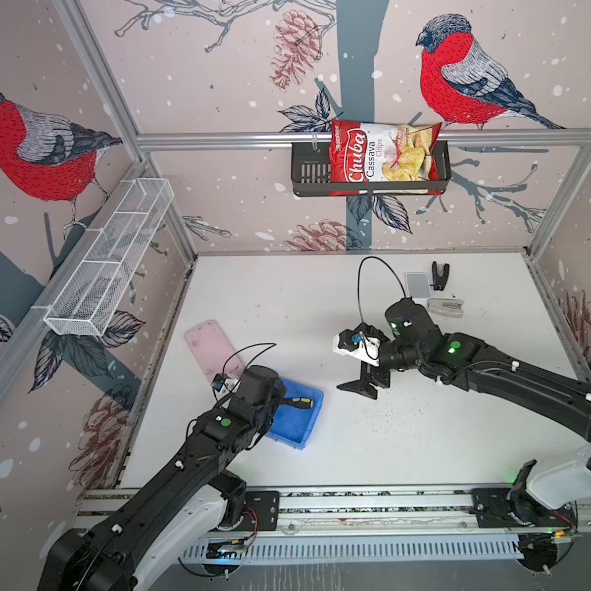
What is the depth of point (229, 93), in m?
0.89
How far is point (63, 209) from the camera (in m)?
0.75
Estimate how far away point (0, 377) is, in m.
0.55
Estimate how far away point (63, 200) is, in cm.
74.0
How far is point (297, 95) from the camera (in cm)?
88.8
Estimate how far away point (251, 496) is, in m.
0.76
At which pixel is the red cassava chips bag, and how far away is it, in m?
(361, 151), 0.892 m
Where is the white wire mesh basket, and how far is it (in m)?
(111, 250), 0.809 m
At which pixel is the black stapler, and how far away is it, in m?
(438, 281), 1.122 m
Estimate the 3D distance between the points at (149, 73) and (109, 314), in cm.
56.1
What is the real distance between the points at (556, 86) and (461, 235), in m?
0.49
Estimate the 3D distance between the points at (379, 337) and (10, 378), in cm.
61.4
